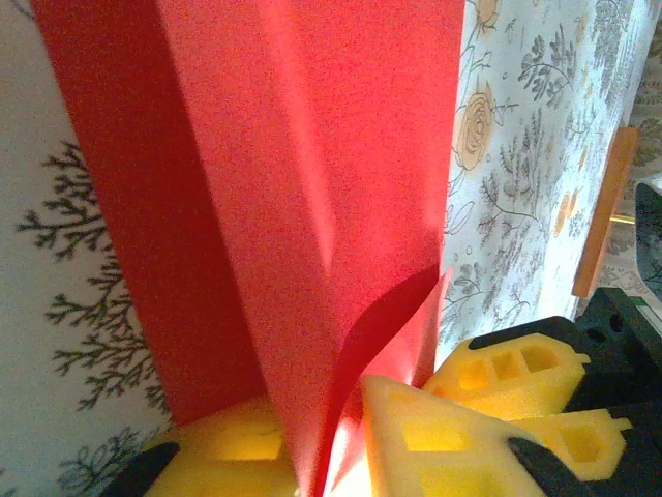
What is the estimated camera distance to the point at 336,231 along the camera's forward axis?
8.6 centimetres

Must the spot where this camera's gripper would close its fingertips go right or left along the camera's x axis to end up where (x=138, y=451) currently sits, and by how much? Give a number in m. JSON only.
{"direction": "left", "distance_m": 0.033}

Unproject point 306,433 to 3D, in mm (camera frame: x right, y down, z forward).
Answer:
(-5, 32, 70)

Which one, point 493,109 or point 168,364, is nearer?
point 168,364

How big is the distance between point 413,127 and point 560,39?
147 mm

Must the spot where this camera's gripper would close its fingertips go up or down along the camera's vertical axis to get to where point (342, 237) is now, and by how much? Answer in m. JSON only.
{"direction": "up", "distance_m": 0.037}

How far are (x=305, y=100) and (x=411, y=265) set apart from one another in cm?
6.3

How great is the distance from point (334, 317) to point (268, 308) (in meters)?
0.02

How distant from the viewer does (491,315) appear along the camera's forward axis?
220mm

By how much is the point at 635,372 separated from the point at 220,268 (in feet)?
0.47

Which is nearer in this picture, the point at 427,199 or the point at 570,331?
the point at 427,199

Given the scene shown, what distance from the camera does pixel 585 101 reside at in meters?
0.28

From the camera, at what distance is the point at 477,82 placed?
0.428 ft

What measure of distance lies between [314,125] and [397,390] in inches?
2.14

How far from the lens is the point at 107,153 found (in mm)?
49

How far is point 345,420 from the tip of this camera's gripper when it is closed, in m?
0.009

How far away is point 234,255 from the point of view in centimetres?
6.5

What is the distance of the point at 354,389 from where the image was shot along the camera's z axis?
0.10 m

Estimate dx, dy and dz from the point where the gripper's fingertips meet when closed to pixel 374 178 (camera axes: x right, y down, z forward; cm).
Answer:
(0.8, -5.1, 0.0)

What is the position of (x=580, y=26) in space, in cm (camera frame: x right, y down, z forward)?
(13.5, -12.2, 21.8)

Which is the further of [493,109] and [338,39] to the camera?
[493,109]

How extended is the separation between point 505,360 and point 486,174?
71mm

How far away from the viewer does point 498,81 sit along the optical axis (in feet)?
0.47

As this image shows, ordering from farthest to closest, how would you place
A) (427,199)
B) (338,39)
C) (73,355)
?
(427,199) > (338,39) > (73,355)

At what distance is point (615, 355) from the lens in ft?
0.44

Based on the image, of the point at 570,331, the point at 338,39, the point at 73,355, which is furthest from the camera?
the point at 570,331

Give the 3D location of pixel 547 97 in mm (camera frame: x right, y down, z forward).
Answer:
(108, -76, 202)
